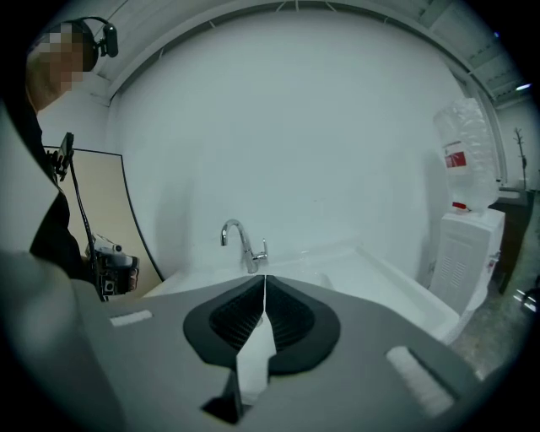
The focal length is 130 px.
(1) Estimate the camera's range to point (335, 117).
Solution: 48 cm.
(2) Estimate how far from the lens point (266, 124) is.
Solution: 53 cm.
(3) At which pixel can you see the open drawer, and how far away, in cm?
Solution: This photo doesn't show any open drawer.
